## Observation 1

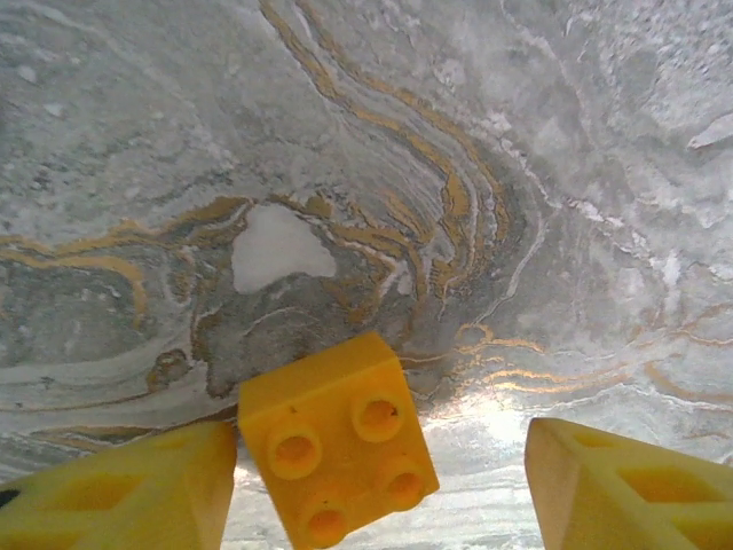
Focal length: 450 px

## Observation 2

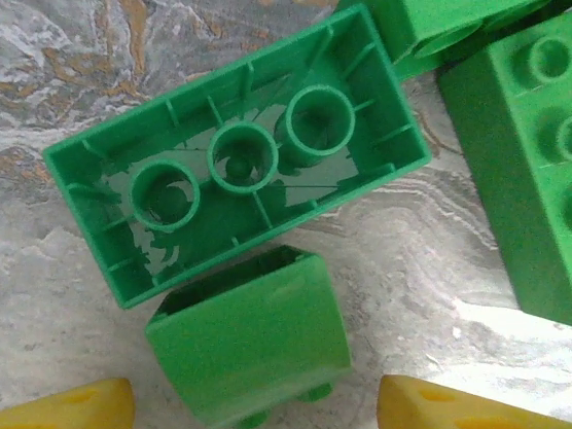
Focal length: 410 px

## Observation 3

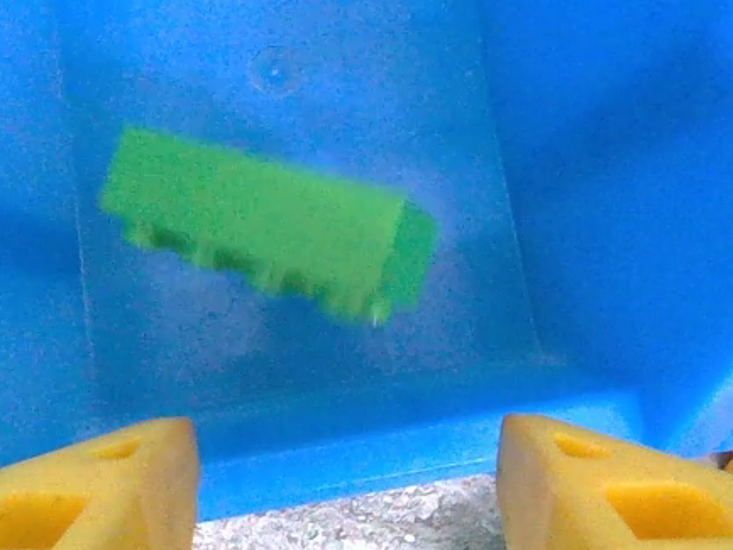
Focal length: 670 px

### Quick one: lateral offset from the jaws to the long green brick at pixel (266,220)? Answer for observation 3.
17 millimeters left

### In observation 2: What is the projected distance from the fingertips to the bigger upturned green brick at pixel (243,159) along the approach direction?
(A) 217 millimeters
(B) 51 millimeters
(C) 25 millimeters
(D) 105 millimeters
C

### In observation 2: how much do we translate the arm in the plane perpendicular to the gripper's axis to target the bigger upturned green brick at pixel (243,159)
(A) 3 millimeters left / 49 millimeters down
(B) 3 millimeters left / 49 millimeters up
B

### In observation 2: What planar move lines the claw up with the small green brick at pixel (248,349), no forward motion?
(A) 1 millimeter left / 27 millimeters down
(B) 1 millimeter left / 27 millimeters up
B

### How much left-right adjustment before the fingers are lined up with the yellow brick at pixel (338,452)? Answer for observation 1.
7 millimeters left

